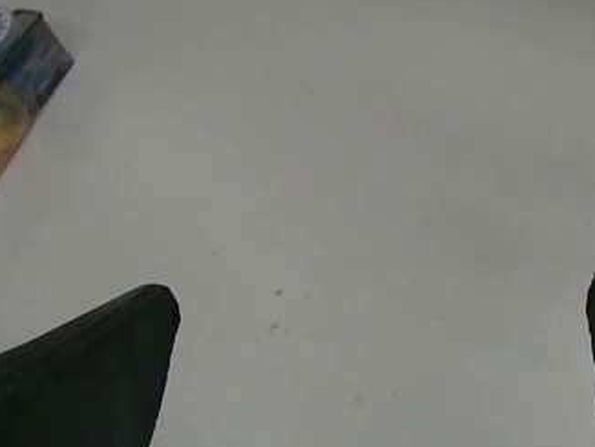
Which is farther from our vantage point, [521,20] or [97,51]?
[97,51]

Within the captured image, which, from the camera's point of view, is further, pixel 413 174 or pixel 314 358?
pixel 413 174

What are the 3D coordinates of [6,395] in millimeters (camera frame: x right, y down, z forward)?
(-37, 22, 100)

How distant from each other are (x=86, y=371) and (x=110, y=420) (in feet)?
0.041

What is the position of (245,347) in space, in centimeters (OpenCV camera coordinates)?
(-3.7, 9.2, 55.2)

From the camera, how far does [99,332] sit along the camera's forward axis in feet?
0.411

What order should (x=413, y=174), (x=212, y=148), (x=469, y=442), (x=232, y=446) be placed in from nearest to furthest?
(x=469, y=442) < (x=232, y=446) < (x=413, y=174) < (x=212, y=148)

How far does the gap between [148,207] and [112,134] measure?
97 mm

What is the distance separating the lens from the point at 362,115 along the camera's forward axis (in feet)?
2.004

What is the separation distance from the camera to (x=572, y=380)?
460 millimetres

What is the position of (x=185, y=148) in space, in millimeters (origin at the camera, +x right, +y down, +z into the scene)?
(-97, -66, 657)

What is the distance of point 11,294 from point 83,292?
68 mm

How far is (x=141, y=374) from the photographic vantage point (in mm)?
141

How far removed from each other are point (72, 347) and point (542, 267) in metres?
0.437

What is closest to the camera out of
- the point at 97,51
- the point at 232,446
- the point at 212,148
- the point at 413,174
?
the point at 232,446

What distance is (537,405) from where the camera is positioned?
18.16 inches

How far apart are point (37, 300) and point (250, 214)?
0.193m

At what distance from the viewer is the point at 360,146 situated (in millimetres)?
598

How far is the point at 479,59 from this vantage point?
59.8cm

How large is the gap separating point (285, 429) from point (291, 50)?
0.341 meters

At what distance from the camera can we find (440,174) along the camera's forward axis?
1.843 feet

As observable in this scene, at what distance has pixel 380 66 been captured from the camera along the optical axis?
628 millimetres

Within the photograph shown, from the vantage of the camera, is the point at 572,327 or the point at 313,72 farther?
the point at 313,72
